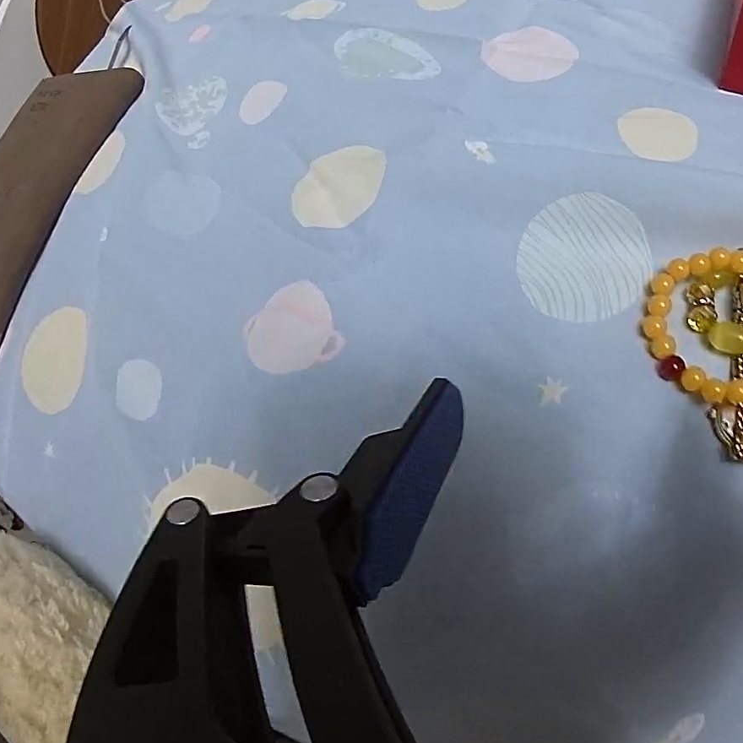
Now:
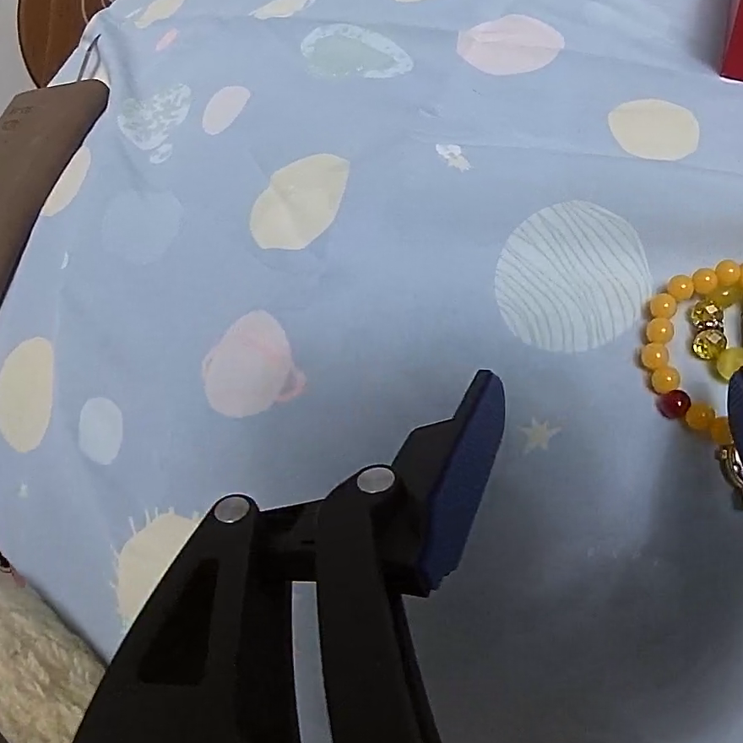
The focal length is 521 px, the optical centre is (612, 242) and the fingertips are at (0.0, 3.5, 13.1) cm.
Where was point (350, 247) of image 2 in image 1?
[386, 228]
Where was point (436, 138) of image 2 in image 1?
[462, 134]
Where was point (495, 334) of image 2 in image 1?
[516, 305]
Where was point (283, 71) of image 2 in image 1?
[316, 69]
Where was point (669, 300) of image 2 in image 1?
[668, 279]
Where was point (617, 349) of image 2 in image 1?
[622, 320]
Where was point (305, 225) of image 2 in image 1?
[345, 207]
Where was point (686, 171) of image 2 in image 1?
[685, 171]
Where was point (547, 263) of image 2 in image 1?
[562, 245]
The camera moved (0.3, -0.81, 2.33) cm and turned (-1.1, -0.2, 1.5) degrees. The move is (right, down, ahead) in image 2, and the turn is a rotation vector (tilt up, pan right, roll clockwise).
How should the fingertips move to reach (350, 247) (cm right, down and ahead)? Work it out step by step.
In image 1: (386, 228)
Lens distortion: too large to triangulate
Depth by eye ~ 15.4 cm
Right of the camera ~ -8.5 cm
Down from the camera ~ 0.2 cm
From the fingertips = (right, down, depth) - fingertips = (-8.5, 0.2, 15.4) - (0.0, 3.5, 13.1) = (-8.5, -3.3, 2.3) cm
Between the fingers? no
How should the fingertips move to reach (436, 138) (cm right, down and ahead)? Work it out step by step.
In image 1: (462, 134)
Lens distortion: too large to triangulate
Depth by eye ~ 18.3 cm
Right of the camera ~ -6.5 cm
Down from the camera ~ -3.9 cm
From the fingertips = (right, down, depth) - fingertips = (-6.5, -3.9, 18.3) - (0.0, 3.5, 13.1) = (-6.5, -7.4, 5.2) cm
Between the fingers? no
